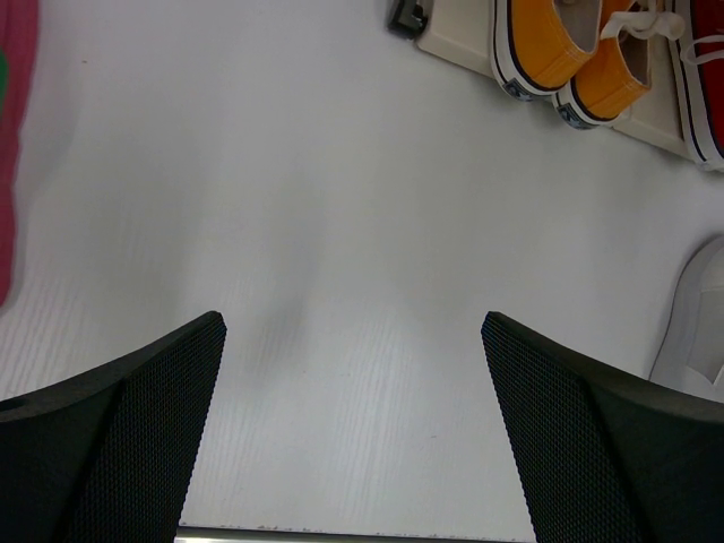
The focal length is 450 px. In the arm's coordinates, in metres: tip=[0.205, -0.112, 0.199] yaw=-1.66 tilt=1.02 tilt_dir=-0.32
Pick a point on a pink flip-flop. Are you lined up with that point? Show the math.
Pink flip-flop: at (24, 61)
Spot straight below the gripper: (266, 323)
Gap right in the image ~ -0.153 m
Gap up in the image ~ 0.161 m
Image right, in the arm's axes = (cos(yaw), sin(yaw)) = (cos(-1.66), sin(-1.66)) = (-0.089, -0.996)
Image up, in the arm's axes = (-sin(yaw), cos(yaw)) = (0.996, -0.089)
Move = gap right * image right + gap up * image up = -0.153 * (-0.089, -0.996) + 0.161 * (0.996, -0.089) = (0.174, 0.138) m
Goal = tip + move = (0.205, -0.112) + (0.174, 0.138) = (0.379, 0.026) m
Length of the move = sqrt(0.174**2 + 0.138**2) = 0.222 m
Lined up (within 0.02 m)? 0.222 >= 0.02, so no
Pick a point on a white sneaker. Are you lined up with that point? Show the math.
White sneaker: at (690, 361)
Spot straight below the gripper: (266, 323)
Gap right in the image ~ 0.409 m
Gap up in the image ~ -0.042 m
Image right, in the arm's axes = (cos(yaw), sin(yaw)) = (cos(-1.66), sin(-1.66)) = (-0.089, -0.996)
Image up, in the arm's axes = (-sin(yaw), cos(yaw)) = (0.996, -0.089)
Move = gap right * image right + gap up * image up = 0.409 * (-0.089, -0.996) + (-0.042) * (0.996, -0.089) = (-0.078, -0.404) m
Goal = tip + move = (0.205, -0.112) + (-0.078, -0.404) = (0.127, -0.516) m
Length of the move = sqrt((-0.078)**2 + (-0.404)**2) = 0.411 m
Lined up (within 0.02 m)? 0.411 >= 0.02, so no
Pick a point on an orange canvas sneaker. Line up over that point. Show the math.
Orange canvas sneaker: at (544, 40)
Spot straight below the gripper: (266, 323)
Gap right in the image ~ 0.189 m
Gap up in the image ~ 0.210 m
Image right, in the arm's axes = (cos(yaw), sin(yaw)) = (cos(-1.66), sin(-1.66)) = (-0.089, -0.996)
Image up, in the arm's axes = (-sin(yaw), cos(yaw)) = (0.996, -0.089)
Move = gap right * image right + gap up * image up = 0.189 * (-0.089, -0.996) + 0.210 * (0.996, -0.089) = (0.192, -0.207) m
Goal = tip + move = (0.205, -0.112) + (0.192, -0.207) = (0.397, -0.319) m
Length of the move = sqrt(0.192**2 + (-0.207)**2) = 0.282 m
Lined up before the move (within 0.02 m)? 0.282 >= 0.02, so no
